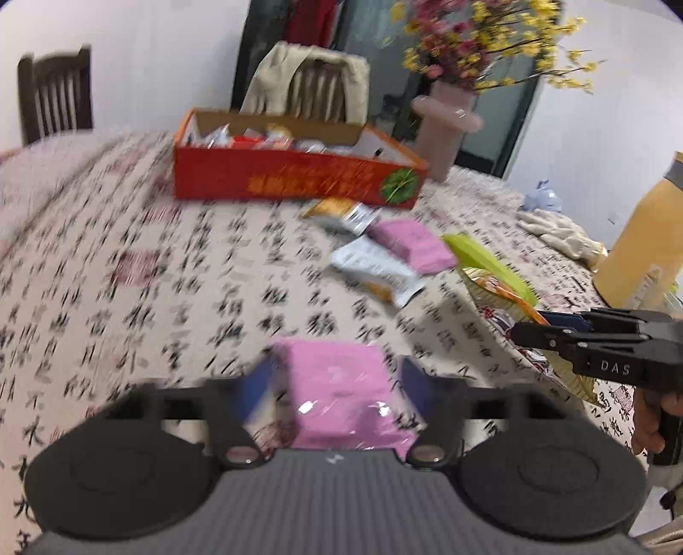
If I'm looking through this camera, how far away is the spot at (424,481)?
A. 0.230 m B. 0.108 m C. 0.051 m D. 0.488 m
C.
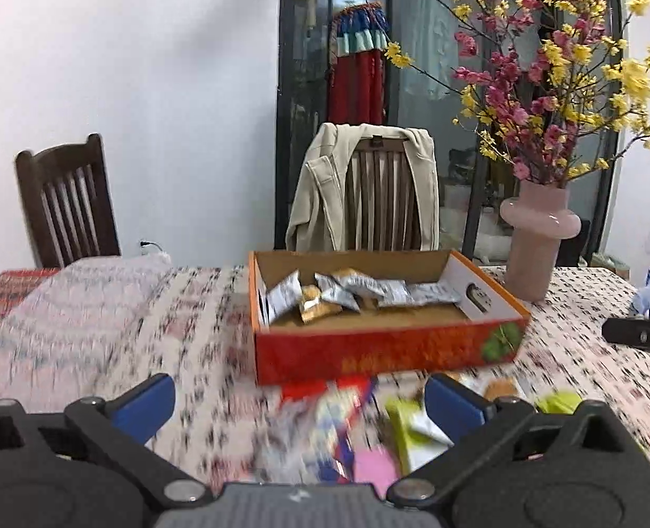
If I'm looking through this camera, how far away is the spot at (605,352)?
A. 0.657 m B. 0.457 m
B.
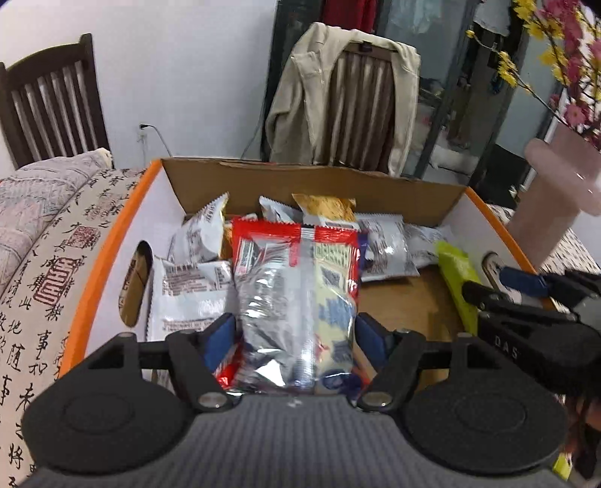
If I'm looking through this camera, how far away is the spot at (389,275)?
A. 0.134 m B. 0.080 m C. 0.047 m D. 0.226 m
D.
